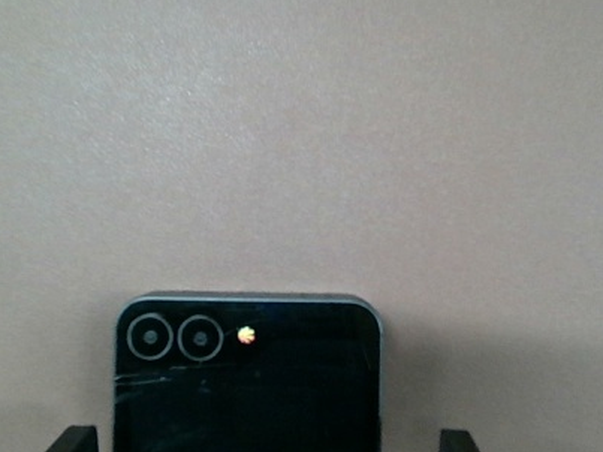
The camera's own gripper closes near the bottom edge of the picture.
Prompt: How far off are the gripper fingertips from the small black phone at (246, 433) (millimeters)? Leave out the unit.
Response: 14

